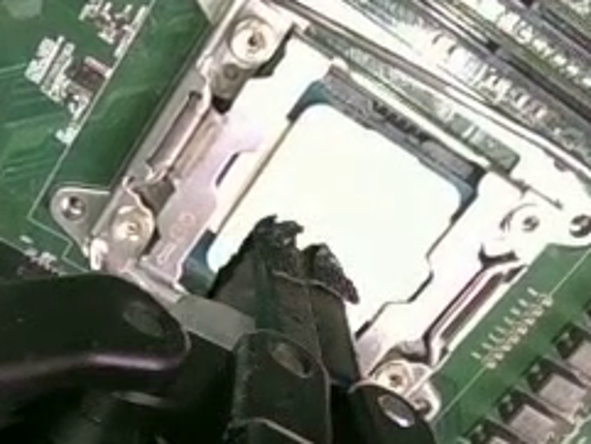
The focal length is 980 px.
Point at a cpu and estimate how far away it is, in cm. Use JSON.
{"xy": [378, 185], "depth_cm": 19.7}
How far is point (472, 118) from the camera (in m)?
0.196
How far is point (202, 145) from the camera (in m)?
0.195
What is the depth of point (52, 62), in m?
0.194
